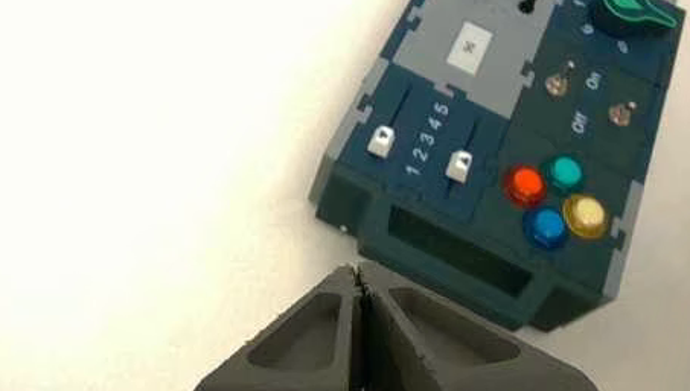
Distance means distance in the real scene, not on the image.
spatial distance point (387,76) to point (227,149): 5.6 inches
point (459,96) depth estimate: 19.6 inches
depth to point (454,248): 17.9 inches
